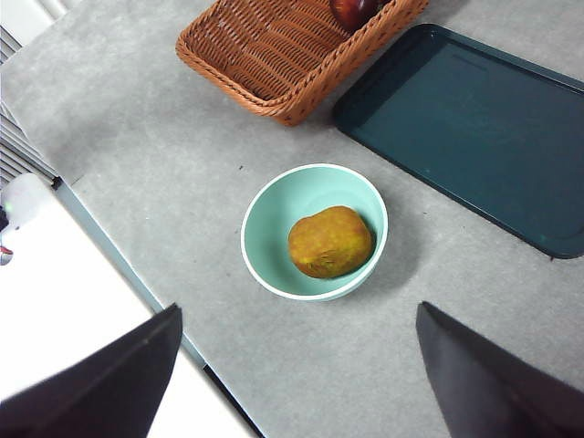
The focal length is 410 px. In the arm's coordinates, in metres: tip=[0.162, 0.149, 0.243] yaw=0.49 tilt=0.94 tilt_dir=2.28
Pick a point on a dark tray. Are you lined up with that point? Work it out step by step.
Dark tray: at (484, 123)
Going straight down, the gripper lands at: (383, 405)
Error right in the image ≈ 0.119 m
Error up in the image ≈ 0.239 m
Image right, in the arm's axes = (cos(yaw), sin(yaw)) = (cos(0.49), sin(0.49)) = (0.882, 0.471)
Image up, in the arm's axes = (-sin(yaw), cos(yaw)) = (-0.471, 0.882)
Move = error right * image right + error up * image up = 0.119 * (0.882, 0.471) + 0.239 * (-0.471, 0.882) = (-0.008, 0.267) m
Target = tip + move = (0.162, 0.149) + (-0.008, 0.267) = (0.154, 0.416) m
Distance to move = sqrt((-0.008)^2 + 0.267^2) = 0.267 m
Lined up (within 0.02 m)? 0.267 >= 0.02, so no
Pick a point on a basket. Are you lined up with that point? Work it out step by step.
Basket: at (276, 54)
Going straight down, the gripper lands at: (383, 405)
Error right in the image ≈ -0.086 m
Error up in the image ≈ 0.385 m
Image right, in the arm's axes = (cos(yaw), sin(yaw)) = (cos(0.49), sin(0.49)) = (0.882, 0.471)
Image up, in the arm's axes = (-sin(yaw), cos(yaw)) = (-0.471, 0.882)
Move = error right * image right + error up * image up = -0.086 * (0.882, 0.471) + 0.385 * (-0.471, 0.882) = (-0.257, 0.299) m
Target = tip + move = (0.162, 0.149) + (-0.257, 0.299) = (-0.095, 0.448) m
Distance to move = sqrt((-0.257)^2 + 0.299^2) = 0.394 m
Lined up (within 0.02 m)? 0.394 >= 0.02, so no
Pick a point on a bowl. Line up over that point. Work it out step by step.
Bowl: at (301, 192)
Going straight down, the gripper lands at: (383, 405)
Error right in the image ≈ -0.053 m
Error up in the image ≈ 0.175 m
Image right, in the arm's axes = (cos(yaw), sin(yaw)) = (cos(0.49), sin(0.49)) = (0.882, 0.471)
Image up, in the arm's axes = (-sin(yaw), cos(yaw)) = (-0.471, 0.882)
Move = error right * image right + error up * image up = -0.053 * (0.882, 0.471) + 0.175 * (-0.471, 0.882) = (-0.129, 0.129) m
Target = tip + move = (0.162, 0.149) + (-0.129, 0.129) = (0.033, 0.278) m
Distance to move = sqrt((-0.129)^2 + 0.129^2) = 0.182 m
Lined up to begin with (within 0.02 m)? 0.182 >= 0.02, so no
